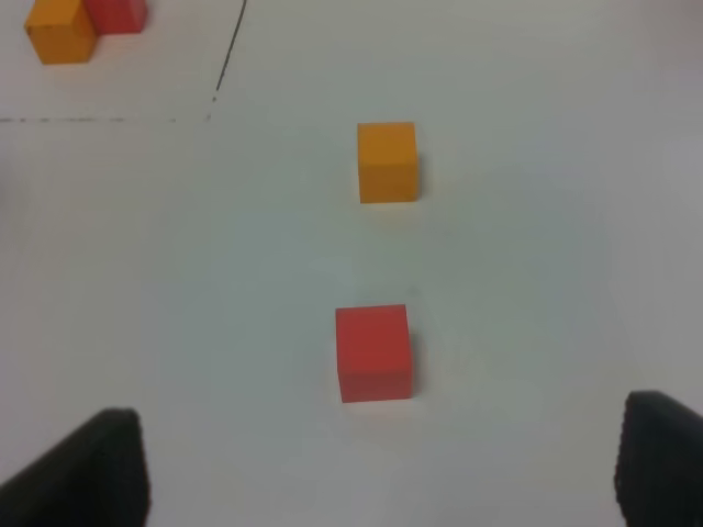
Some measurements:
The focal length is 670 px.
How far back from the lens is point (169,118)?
20.0 inches.
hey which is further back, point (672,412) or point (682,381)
Point (682,381).
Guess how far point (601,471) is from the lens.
13.7 inches.
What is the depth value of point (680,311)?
16.1 inches.
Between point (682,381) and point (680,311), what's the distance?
1.9 inches.
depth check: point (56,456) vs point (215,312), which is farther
Point (215,312).
